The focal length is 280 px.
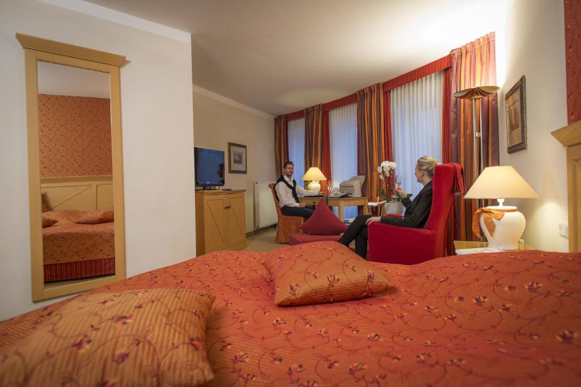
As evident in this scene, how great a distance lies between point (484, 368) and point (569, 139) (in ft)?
4.70

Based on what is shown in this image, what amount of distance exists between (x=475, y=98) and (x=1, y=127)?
4.19 metres

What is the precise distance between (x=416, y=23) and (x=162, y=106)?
9.21 feet

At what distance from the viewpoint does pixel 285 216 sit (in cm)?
469

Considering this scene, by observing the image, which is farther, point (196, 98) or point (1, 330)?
point (196, 98)

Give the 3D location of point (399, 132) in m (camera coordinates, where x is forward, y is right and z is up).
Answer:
(4.61, 1.80, 1.01)

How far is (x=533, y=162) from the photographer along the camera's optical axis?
6.90ft

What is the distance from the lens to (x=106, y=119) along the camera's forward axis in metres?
2.60

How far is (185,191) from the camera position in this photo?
3.12 meters

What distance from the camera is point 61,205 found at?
239cm

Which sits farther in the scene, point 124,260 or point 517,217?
point 124,260

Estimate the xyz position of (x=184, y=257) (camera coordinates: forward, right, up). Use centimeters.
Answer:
(311, -118, -71)

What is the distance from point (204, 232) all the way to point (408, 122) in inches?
140

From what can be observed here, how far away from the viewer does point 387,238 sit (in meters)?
2.36

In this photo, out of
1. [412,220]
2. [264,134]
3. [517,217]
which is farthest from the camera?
[264,134]

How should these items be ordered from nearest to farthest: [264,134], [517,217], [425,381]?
[425,381] → [517,217] → [264,134]

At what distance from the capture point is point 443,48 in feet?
11.5

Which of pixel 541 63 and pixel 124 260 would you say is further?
pixel 124 260

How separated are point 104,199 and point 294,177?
4179mm

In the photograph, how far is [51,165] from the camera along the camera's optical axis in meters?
2.36

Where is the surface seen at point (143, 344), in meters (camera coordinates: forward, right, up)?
(0.62, -0.32, -0.33)

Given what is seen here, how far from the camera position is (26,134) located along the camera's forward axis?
2264 mm

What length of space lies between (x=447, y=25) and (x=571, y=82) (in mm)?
1999
